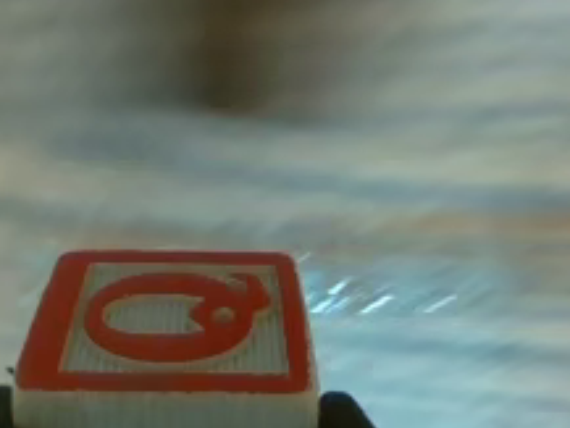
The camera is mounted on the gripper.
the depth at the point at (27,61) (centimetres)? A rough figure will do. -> Approximately 14 cm.
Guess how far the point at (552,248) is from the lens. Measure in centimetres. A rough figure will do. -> Approximately 15 cm.
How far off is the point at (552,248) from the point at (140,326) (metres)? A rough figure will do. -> Approximately 0.09 m.
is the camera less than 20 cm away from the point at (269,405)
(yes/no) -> Yes.
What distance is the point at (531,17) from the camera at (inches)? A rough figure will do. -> Approximately 5 in.
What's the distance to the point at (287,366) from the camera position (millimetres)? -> Approximately 85 mm.
